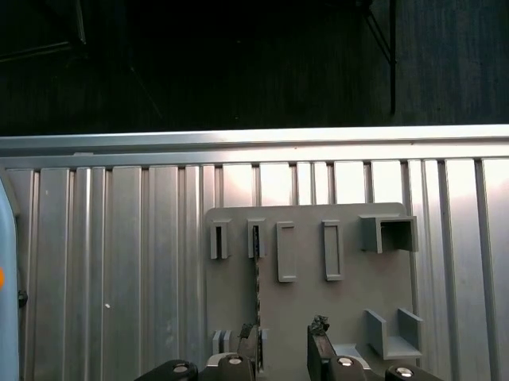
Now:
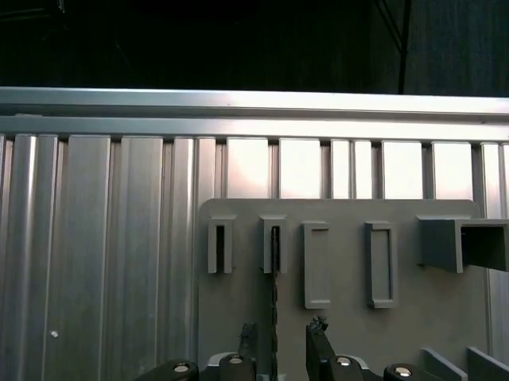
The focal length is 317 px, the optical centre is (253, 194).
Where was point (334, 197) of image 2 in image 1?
[299, 203]
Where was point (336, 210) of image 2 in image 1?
[300, 213]
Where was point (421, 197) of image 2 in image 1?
[363, 201]
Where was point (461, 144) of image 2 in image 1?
[393, 162]
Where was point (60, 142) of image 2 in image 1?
[106, 172]
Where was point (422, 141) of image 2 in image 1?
[364, 161]
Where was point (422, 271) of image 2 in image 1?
[363, 253]
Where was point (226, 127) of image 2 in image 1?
[221, 156]
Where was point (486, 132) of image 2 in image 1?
[413, 151]
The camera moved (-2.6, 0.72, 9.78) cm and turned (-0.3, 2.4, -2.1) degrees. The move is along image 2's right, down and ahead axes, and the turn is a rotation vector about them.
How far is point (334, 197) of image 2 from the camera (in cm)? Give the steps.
Same point in image 1: (299, 203)
Lens distortion: small
Without the rotation = (299, 203) rotated by (0.3, -2.4, 2.1) degrees = (285, 203)
Parallax in x = 285 - 334 = -49 px
Pixels from centre = 285 - 253 = 32 px
Depth = (focal length × move right - pixels from centre × move ahead) / parallax = (317 × (-2.6) - 32 × 9.78) / (-49) = (-824.2 - 312.96) / (-49) = -1137.16 / (-49) = 23.2 cm
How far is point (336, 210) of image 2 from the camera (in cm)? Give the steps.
Same point in image 1: (300, 213)
Lens distortion: small
Without the rotation = (300, 213) rotated by (0.3, -2.4, 2.1) degrees = (286, 213)
Parallax in x = 286 - 336 = -50 px
Pixels from centre = 286 - 253 = 33 px
Depth = (focal length × move right - pixels from centre × move ahead) / parallax = (317 × (-2.6) - 33 × 9.78) / (-50) = (-824.2 - 322.74) / (-50) = -1146.94 / (-50) = 22.9 cm
